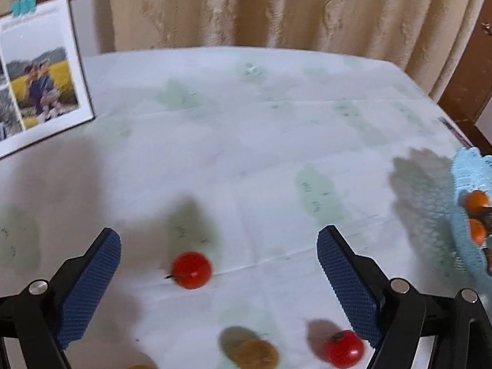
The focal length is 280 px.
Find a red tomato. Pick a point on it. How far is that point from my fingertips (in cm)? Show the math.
Where the fingertips would meet: pixel (218, 225), depth ≈ 13.1 cm
Red tomato: pixel (191, 269), depth ≈ 16.7 cm
Ahead = object depth − fingertip depth = 16.7 − 13.1 = 3.6 cm
Right of the fingertips ≈ -1.7 cm
Down from the fingertips ≈ 4.1 cm
Distance = √(ahead² + right² + down²) = √(3.6² + (-1.7)² + 4.1²) = 5.7 cm
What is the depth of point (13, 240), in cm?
17.5
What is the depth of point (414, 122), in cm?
35.4
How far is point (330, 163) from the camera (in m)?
0.273
